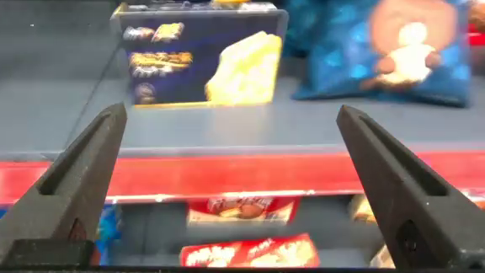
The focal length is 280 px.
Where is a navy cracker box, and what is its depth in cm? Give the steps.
Pixel: (199, 52)
Edges: (199, 4), (200, 103)
Span in pixels = √((200 - 199)² + (103 - 4)²) = 99 px
True span ≈ 10.5 cm
Depth = focal length × true span / span in pixels = 280 × 10.5 / 99 = 29.7 cm
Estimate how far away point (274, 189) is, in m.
0.27
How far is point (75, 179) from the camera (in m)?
0.08
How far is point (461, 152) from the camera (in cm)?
26.6
